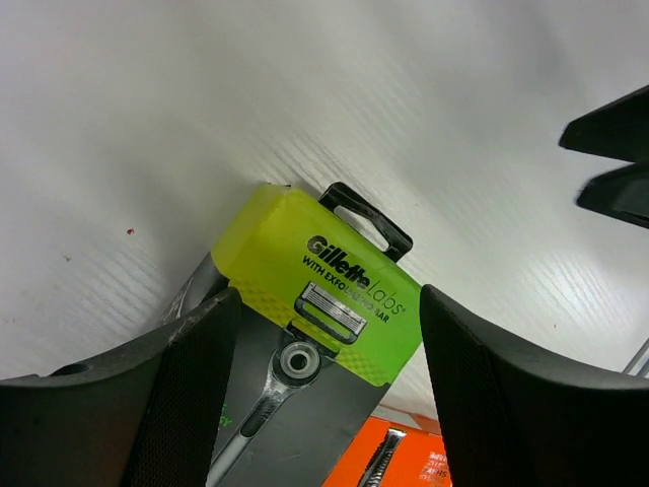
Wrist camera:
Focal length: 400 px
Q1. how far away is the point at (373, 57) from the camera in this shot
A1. approx. 213 mm

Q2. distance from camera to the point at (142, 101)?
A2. approx. 180 mm

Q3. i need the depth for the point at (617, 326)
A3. approx. 315 mm

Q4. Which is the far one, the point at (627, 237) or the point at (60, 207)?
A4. the point at (627, 237)

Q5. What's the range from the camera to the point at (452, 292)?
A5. approx. 255 mm

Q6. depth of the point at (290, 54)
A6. approx. 198 mm

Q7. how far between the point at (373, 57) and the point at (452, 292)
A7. approx. 149 mm

